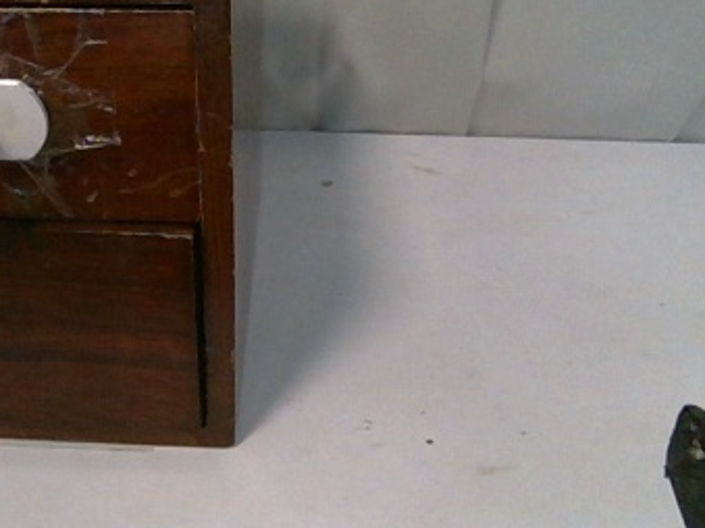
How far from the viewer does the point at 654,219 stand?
0.586m

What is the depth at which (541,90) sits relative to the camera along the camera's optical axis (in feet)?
2.130

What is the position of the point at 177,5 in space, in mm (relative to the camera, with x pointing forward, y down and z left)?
(263, -85, 57)

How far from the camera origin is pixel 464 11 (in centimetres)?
60.5

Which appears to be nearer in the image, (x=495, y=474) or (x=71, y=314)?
(x=71, y=314)

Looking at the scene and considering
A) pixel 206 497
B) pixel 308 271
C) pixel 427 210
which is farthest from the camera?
pixel 427 210

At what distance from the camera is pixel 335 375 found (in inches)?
16.71

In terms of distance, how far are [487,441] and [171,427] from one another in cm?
14.6

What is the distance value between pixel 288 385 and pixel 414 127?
313mm

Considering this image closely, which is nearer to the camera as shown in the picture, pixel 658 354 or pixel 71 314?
pixel 71 314

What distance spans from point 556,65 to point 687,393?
0.291m

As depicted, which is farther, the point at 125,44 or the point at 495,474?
the point at 495,474

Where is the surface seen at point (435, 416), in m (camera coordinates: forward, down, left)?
(0.407, 0.073, -0.039)

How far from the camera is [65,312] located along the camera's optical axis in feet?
1.046

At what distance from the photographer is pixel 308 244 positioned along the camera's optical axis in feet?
1.736

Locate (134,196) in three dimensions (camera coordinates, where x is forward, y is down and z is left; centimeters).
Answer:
(29.6, -2.5, 8.0)

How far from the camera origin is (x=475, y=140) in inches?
26.39

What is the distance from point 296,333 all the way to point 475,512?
14.0 cm

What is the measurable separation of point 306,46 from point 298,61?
0.044ft

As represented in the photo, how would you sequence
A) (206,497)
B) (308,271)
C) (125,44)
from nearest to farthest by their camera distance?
(125,44) < (206,497) < (308,271)

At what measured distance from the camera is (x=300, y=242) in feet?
1.741

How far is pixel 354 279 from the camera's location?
500 millimetres

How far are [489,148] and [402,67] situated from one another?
95 mm
